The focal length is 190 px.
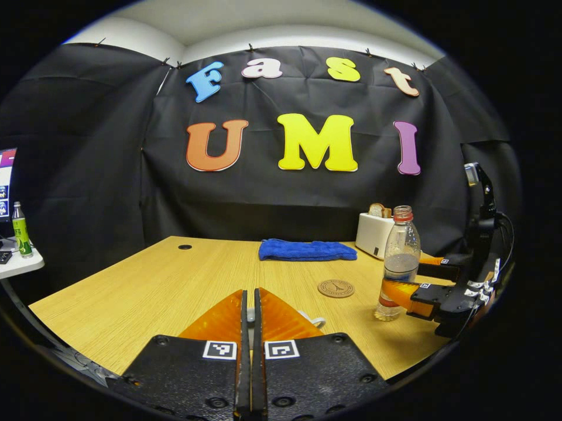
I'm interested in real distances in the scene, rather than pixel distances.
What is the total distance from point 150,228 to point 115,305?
2.332 feet

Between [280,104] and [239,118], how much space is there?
21.6 cm

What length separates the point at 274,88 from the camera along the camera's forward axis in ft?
2.589

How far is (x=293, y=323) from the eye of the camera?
0.091 meters

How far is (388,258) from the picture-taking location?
0.792 ft

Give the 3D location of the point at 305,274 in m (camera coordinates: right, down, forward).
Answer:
(0.072, 0.197, 0.482)

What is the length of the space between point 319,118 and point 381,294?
2.707ft

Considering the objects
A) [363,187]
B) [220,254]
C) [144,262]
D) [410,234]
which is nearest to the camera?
[410,234]

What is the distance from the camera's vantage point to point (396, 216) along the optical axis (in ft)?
0.826

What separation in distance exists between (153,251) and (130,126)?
0.750 m

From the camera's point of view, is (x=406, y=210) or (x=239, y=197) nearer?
(x=406, y=210)

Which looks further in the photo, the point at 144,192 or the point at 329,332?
the point at 144,192

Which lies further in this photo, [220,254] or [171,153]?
[171,153]

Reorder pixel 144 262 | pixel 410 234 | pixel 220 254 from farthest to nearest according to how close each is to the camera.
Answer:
pixel 220 254 > pixel 144 262 > pixel 410 234

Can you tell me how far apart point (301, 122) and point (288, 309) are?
2.830 feet

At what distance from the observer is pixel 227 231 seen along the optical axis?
2.637 feet

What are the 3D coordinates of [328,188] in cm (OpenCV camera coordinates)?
(20.2, -10.5, 77.3)

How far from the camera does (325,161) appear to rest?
0.773 meters

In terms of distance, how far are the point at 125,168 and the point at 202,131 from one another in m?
0.445

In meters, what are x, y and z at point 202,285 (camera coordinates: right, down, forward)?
(-0.175, 0.198, 0.370)

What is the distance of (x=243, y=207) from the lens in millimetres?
785

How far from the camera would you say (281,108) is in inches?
30.98

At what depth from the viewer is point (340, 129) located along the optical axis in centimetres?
76.3
